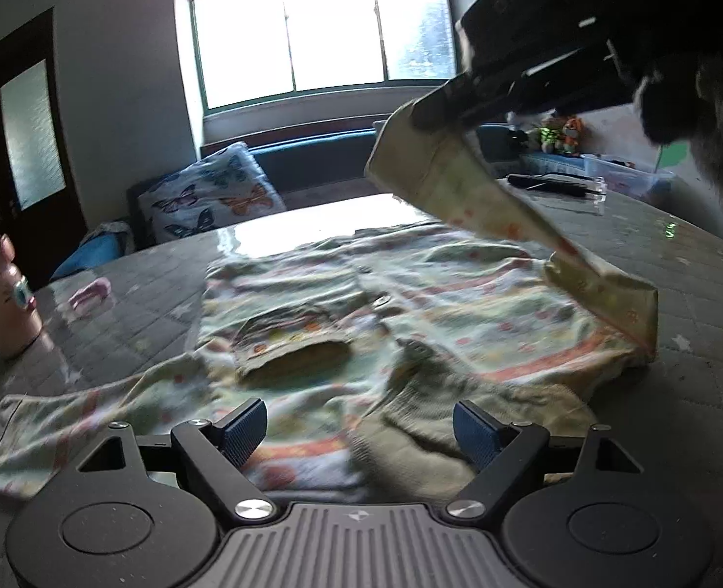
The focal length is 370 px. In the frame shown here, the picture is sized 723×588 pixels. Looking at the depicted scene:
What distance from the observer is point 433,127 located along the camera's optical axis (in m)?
0.15

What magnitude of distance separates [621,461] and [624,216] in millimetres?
557

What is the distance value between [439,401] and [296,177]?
178.1cm

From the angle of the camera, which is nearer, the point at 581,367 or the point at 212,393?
the point at 581,367

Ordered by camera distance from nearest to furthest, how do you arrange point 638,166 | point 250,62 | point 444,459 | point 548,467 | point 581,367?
point 548,467 < point 444,459 < point 581,367 < point 638,166 < point 250,62

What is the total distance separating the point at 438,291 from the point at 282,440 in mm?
193

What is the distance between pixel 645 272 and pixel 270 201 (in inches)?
60.96

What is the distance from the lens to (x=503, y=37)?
0.296 ft

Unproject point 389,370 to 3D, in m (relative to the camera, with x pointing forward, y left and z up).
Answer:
(0.204, -0.016, -0.043)

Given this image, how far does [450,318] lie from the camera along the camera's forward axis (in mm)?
268

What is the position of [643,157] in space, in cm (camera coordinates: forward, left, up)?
(130.7, -139.4, 70.4)

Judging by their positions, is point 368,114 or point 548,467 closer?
point 548,467

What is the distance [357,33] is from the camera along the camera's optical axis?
2273mm

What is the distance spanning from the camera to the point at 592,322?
8.95 inches

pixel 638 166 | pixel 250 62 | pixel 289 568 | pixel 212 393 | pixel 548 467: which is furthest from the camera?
pixel 250 62

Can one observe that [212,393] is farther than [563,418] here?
Yes

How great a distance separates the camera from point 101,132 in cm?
148.6

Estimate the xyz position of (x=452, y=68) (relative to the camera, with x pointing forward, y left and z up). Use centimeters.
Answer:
(256.2, -75.6, 190.1)

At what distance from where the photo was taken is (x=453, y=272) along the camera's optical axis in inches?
13.50

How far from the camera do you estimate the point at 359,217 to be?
529 mm

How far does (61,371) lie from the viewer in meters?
0.26

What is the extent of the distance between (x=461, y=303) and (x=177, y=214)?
1.50 metres

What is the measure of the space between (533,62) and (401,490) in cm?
16.9
